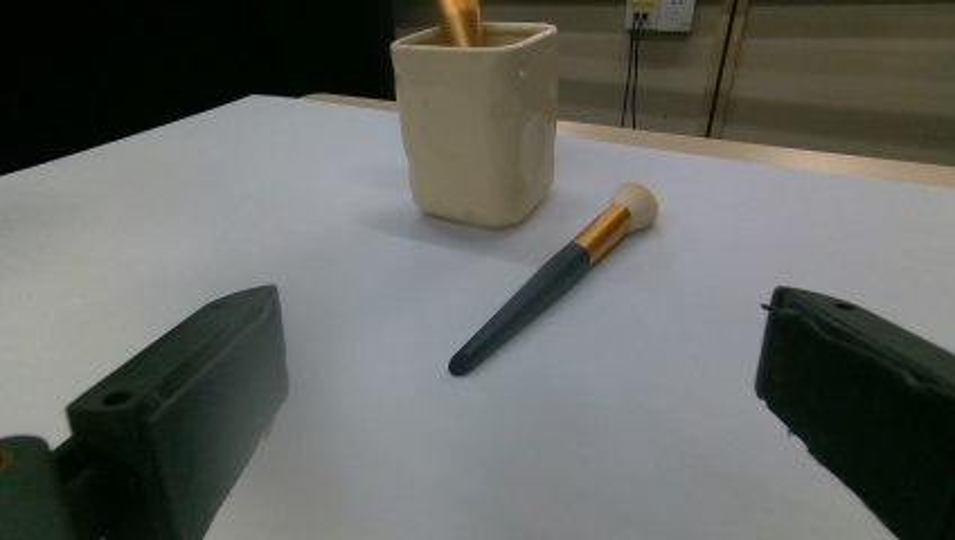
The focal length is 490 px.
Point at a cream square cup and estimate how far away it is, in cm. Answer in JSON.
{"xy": [476, 91], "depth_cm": 25.6}
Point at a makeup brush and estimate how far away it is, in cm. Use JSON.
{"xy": [627, 217], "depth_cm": 28.2}
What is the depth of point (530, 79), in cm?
26.6
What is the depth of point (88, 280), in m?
0.297
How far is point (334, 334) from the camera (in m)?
0.239
